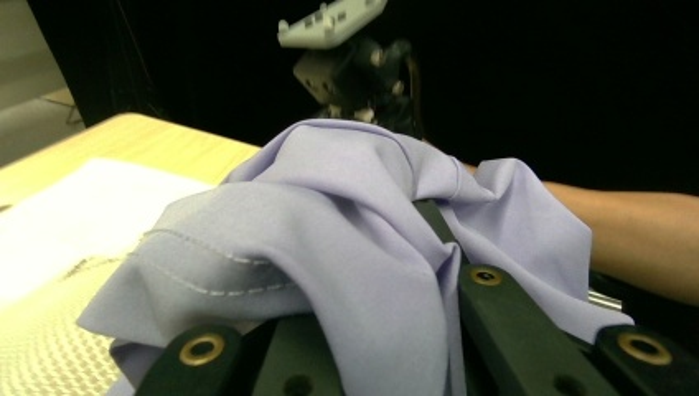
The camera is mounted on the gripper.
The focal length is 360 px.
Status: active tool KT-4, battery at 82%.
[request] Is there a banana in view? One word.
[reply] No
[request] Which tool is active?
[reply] The active tool is KT-4.
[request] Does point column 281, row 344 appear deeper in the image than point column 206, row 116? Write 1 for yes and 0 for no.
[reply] 0
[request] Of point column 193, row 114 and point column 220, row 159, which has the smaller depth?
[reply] point column 220, row 159
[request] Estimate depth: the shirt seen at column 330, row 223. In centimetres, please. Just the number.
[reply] 7.3
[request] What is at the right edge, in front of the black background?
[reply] It is a person's bare arm.
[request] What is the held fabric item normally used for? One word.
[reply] Clothing
